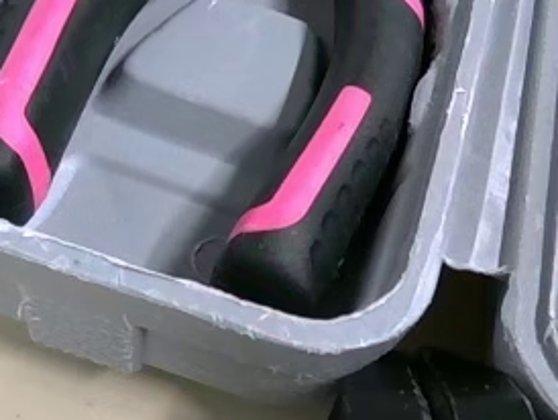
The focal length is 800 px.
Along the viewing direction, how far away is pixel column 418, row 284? Its depth is about 81mm.
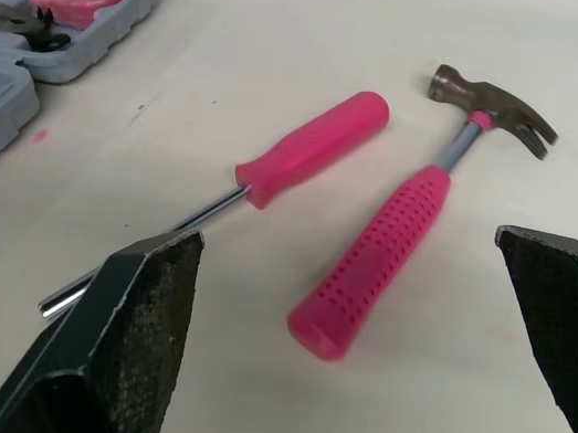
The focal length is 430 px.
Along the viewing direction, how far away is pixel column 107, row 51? Its depth is about 265mm.
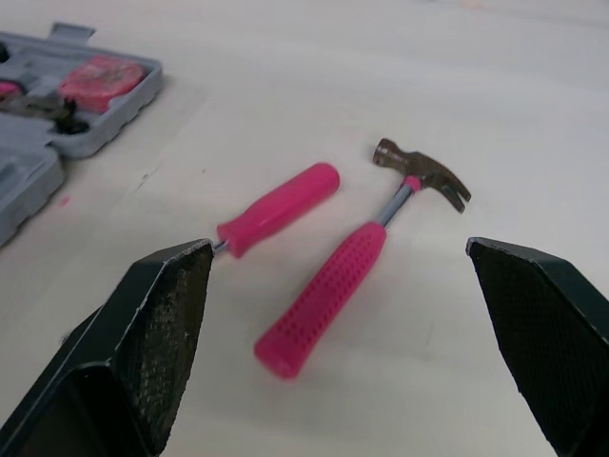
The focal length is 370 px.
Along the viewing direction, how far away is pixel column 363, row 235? Its depth is about 210mm.
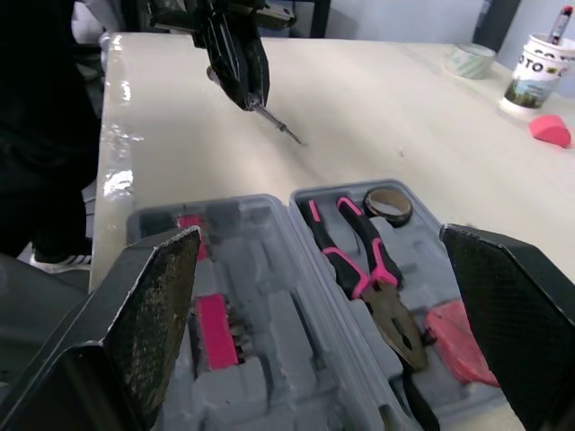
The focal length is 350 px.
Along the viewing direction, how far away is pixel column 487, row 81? Its depth is about 670mm.
